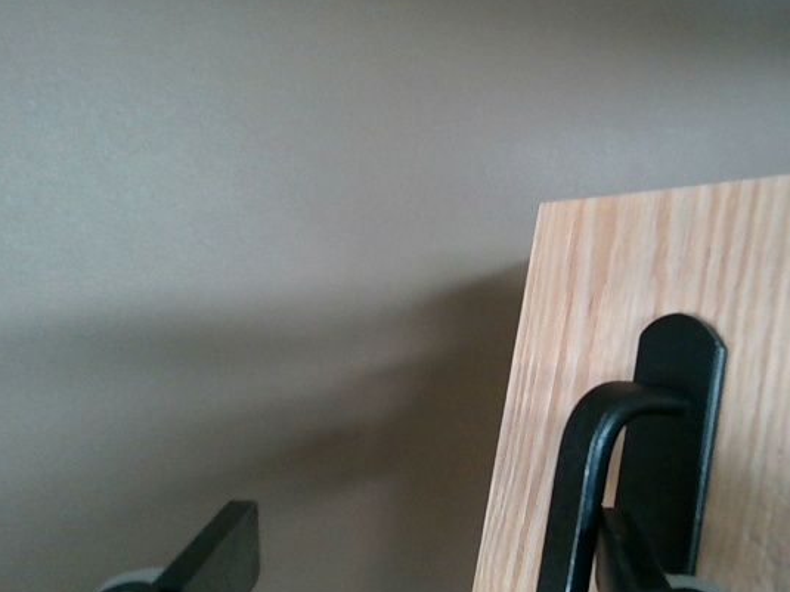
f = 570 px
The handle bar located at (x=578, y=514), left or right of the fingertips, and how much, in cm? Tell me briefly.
Approximately 4.1 centimetres to the right.
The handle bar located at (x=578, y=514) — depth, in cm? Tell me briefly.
It's about 14.2 centimetres away.
